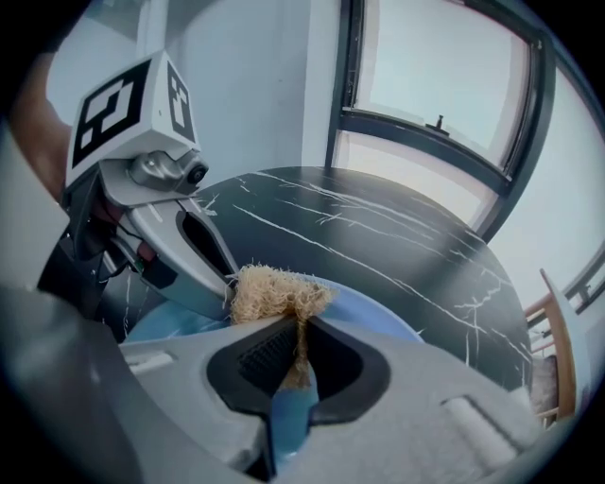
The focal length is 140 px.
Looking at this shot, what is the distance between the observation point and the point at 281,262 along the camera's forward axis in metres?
0.164

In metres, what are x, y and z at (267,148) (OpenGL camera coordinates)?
(-0.132, 0.334, -0.451)

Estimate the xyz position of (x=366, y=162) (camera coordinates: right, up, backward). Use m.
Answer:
(0.310, 0.397, -0.622)

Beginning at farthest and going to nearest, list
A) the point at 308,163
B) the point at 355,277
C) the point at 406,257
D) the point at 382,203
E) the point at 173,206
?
the point at 308,163, the point at 382,203, the point at 406,257, the point at 355,277, the point at 173,206

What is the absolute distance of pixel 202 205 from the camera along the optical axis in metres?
0.251

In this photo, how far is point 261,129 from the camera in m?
0.410

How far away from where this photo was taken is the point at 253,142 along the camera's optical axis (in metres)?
0.435

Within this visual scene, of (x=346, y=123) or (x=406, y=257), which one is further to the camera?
(x=346, y=123)

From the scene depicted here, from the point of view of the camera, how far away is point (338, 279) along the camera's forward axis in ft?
0.492

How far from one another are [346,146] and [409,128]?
11.94 inches

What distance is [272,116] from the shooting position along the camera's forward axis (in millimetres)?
374

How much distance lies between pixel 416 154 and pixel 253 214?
740 millimetres

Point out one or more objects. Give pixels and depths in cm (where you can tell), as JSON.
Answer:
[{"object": "wooden chair", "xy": [557, 340]}, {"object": "sponge", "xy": [275, 292], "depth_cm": 10.6}, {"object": "blue plate", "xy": [374, 317]}]

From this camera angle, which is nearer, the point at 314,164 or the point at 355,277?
the point at 355,277

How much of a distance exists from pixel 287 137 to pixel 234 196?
292mm

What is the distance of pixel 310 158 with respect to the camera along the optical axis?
1.611 ft

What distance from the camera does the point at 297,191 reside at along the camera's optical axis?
30.3cm

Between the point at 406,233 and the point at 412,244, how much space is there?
0.092 ft
